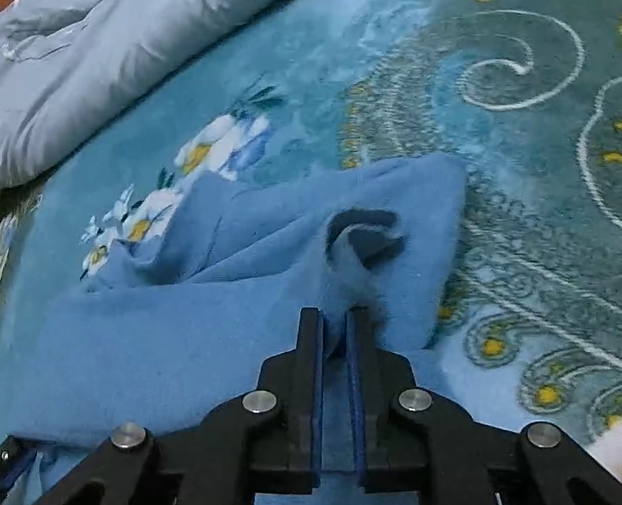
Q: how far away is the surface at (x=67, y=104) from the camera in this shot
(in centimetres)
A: 46.1
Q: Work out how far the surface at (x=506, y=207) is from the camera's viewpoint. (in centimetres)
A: 16.3
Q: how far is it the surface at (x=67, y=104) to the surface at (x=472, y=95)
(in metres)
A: 0.498
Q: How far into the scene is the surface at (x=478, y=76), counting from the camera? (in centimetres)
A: 19.9
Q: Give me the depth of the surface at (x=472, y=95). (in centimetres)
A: 19.6
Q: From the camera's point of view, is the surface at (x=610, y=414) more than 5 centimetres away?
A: yes
